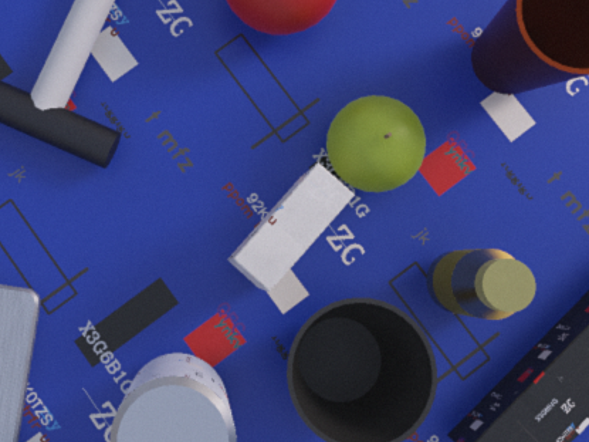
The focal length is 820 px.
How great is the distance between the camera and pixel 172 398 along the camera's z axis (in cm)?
43.1

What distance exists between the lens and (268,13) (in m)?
0.515

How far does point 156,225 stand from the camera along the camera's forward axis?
55.6 centimetres

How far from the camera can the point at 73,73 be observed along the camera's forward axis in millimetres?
533

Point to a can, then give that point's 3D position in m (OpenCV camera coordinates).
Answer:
[173,432], at (-0.063, 0.109, 0.431)

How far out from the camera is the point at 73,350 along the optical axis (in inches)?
21.44

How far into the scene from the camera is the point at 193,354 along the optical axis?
554 millimetres

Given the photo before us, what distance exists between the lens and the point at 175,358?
20.27 inches

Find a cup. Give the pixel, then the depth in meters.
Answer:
(562, 23), 0.556 meters

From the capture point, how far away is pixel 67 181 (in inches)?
21.64
